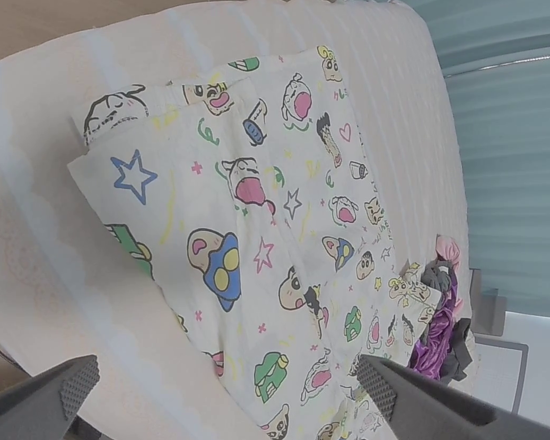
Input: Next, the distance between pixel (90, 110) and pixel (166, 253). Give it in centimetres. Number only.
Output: 9.8
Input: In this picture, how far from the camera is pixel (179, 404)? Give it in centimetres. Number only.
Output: 16.2
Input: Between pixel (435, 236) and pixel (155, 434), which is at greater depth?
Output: pixel (435, 236)
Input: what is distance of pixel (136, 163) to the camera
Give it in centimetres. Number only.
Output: 14.4
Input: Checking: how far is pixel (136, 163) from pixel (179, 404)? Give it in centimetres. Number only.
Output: 16.6
